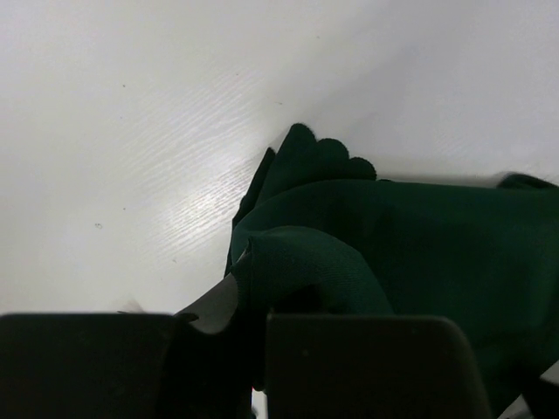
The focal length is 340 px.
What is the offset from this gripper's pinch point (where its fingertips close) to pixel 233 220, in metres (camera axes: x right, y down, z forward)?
(-0.038, -0.009, 0.181)

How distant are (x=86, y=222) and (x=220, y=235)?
134 millimetres

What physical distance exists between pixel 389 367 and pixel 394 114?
12.25 inches

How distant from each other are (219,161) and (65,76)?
0.16 m

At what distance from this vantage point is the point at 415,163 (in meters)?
0.32

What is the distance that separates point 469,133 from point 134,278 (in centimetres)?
35.3

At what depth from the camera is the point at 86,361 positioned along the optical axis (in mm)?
31

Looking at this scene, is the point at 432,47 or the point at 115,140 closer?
the point at 432,47

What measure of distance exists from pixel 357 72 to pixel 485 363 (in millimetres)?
313

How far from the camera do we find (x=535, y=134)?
0.31 meters

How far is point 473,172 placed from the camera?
1.036 ft

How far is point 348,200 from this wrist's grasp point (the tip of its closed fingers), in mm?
177

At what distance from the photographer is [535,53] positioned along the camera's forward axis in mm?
296

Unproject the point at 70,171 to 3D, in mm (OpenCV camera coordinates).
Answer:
(-201, -40, 327)

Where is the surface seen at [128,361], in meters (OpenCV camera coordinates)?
(-0.014, 0.014, 0.031)

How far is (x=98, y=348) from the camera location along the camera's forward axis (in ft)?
0.10

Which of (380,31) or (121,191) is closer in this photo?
(380,31)

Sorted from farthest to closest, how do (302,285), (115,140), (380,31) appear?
(115,140), (380,31), (302,285)

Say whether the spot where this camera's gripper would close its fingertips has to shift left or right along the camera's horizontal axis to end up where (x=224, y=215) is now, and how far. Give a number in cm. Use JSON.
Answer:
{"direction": "left", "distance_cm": 4.8}

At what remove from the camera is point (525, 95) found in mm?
302

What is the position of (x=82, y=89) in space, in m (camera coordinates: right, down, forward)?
(-0.181, -0.113, 0.312)

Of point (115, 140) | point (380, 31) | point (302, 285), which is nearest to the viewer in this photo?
point (302, 285)

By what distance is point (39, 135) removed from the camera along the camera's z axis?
0.32 m

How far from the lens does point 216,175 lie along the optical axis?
32.4cm

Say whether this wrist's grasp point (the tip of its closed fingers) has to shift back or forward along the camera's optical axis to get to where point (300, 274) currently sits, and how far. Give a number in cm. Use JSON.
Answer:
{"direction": "back", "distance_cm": 3.9}

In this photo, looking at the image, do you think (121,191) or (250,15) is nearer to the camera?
(250,15)

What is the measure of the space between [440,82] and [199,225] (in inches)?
10.15
